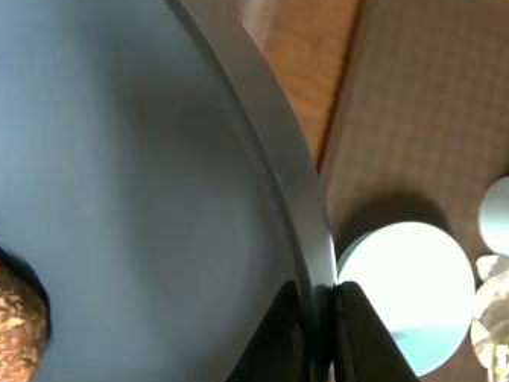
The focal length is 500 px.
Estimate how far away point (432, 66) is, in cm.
45.5
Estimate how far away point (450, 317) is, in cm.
41.1
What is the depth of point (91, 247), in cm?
14.5
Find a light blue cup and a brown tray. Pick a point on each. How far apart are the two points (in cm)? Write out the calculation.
Light blue cup: pixel (406, 262), depth ~ 42.7 cm
Brown tray: pixel (467, 67), depth ~ 46.7 cm
Difference across the image ~ 18.5 cm
Depth difference = 46.7 - 42.7 = 4.0 cm
Total distance = sqrt(difference across the image**2 + depth difference**2) = sqrt(18.5**2 + 4.0**2) = 18.9 cm
